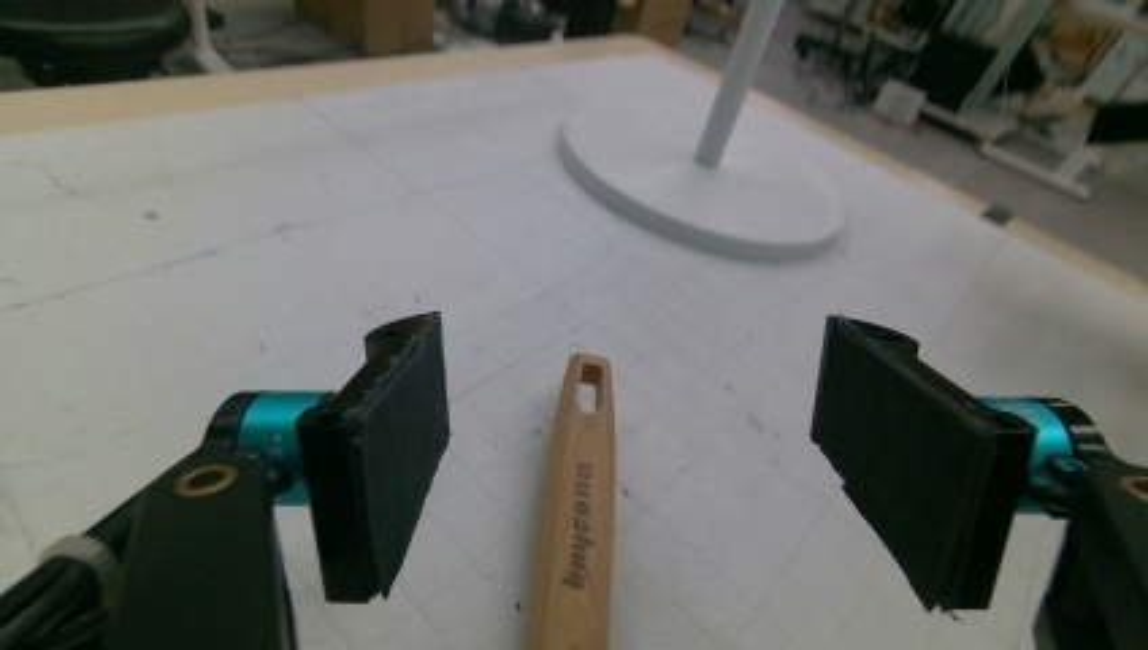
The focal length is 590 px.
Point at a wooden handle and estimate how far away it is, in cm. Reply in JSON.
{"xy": [572, 589], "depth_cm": 16.1}
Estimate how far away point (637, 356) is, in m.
0.267
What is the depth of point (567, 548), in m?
0.168
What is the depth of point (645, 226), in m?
0.352
